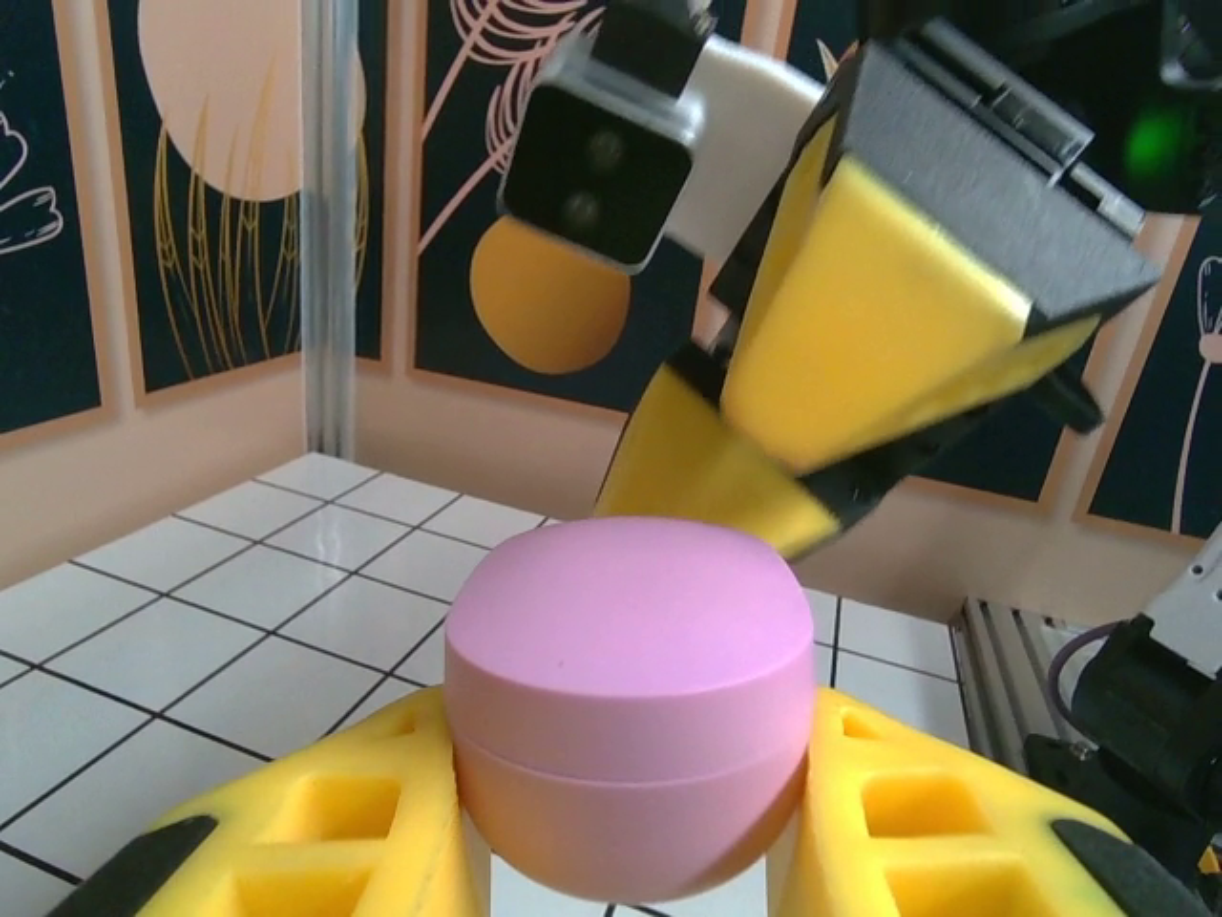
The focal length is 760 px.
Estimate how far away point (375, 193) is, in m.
0.80
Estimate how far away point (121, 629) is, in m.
0.53
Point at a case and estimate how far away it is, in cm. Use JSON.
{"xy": [631, 698], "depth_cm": 6.2}
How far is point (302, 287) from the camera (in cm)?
82.3
